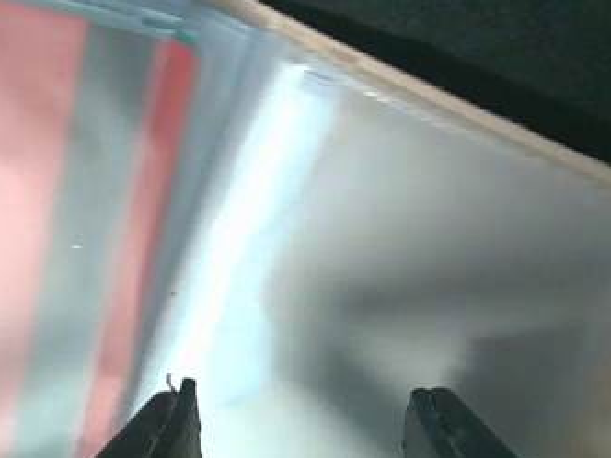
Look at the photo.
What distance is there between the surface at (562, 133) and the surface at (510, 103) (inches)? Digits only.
0.3
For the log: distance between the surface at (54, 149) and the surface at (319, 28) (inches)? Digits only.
1.8
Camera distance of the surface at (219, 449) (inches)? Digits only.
4.8
